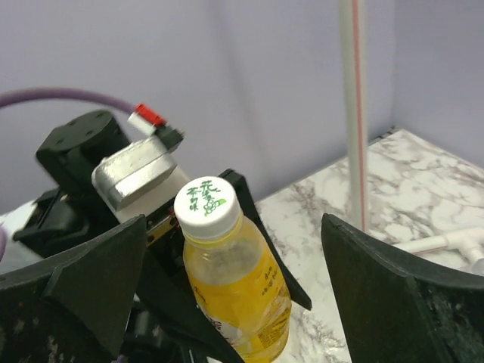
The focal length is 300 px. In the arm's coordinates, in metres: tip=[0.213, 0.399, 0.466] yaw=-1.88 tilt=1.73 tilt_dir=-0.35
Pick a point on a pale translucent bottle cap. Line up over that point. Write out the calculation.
Pale translucent bottle cap: pixel (207, 207)
Where the gripper would land: (232, 222)
Gap right in the picture ≈ -0.005 m
Gap up in the picture ≈ -0.008 m, after correcting for the viewing angle (in raw pixels, the point is above the landing spot)
Picture right, in the arm's axes = (cos(yaw), sin(yaw)) = (cos(-1.88), sin(-1.88)) = (-0.304, -0.953)
Picture up, in the arm's axes = (-sin(yaw), cos(yaw)) = (0.953, -0.304)
Move = gap right × picture right + gap up × picture up = -0.005 × (-0.304, -0.953) + (-0.008) × (0.953, -0.304) = (-0.006, 0.007) m
New position = tip + move = (0.213, 0.399) + (-0.006, 0.007) = (0.207, 0.406) m
Distance to move = √((-0.006)² + 0.007²) = 0.009 m
Lined up already (within 0.02 m)? 0.009 < 0.02, so yes
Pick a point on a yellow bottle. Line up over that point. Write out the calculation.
Yellow bottle: pixel (237, 283)
Where the gripper would land: (232, 222)
Gap right in the picture ≈ -0.008 m
Gap up in the picture ≈ -0.011 m
Picture right, in the arm's axes = (cos(yaw), sin(yaw)) = (cos(-1.88), sin(-1.88)) = (-0.304, -0.953)
Picture up, in the arm's axes = (-sin(yaw), cos(yaw)) = (0.953, -0.304)
Move = gap right × picture right + gap up × picture up = -0.008 × (-0.304, -0.953) + (-0.011) × (0.953, -0.304) = (-0.008, 0.011) m
New position = tip + move = (0.213, 0.399) + (-0.008, 0.011) = (0.205, 0.410) m
Distance to move = √((-0.008)² + 0.011²) = 0.014 m
Lined up already (within 0.02 m)? 0.014 < 0.02, so yes
